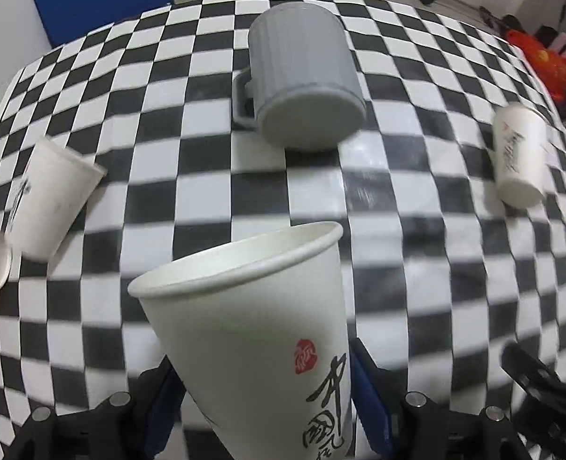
The additional distance from the camera to point (431, 221), beyond point (294, 78), is 2 inches.
The additional distance from the camera to point (373, 83), beyond point (389, 227), is 2 inches.
The additional distance from the camera to point (112, 89), beyond point (474, 362), is 2 inches.
The distance from the camera to point (173, 236) is 8 inches.
The real-world distance between point (431, 221) and point (474, 362) is approximately 5 inches.
The estimated distance from point (373, 83) to point (389, 227) is 6 inches.
Measured in 3D, the distance from point (112, 89) to point (294, 78) is 9 inches.
